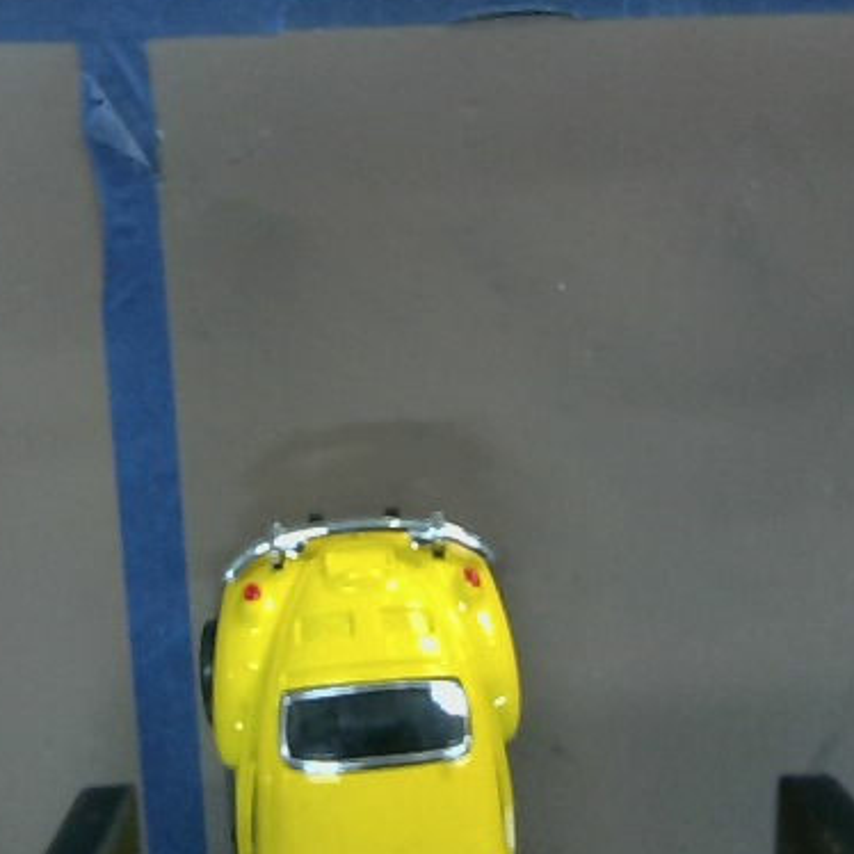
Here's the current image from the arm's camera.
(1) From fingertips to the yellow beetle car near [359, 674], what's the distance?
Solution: Something like 29 millimeters.
